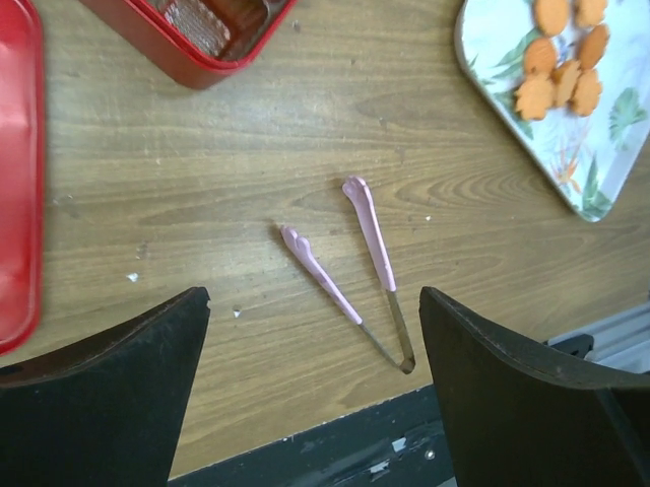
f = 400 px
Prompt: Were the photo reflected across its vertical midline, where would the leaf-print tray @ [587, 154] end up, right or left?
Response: Left.

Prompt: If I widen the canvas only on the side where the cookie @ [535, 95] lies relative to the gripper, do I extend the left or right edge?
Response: Right.

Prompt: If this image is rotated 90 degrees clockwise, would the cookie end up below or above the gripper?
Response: Below.

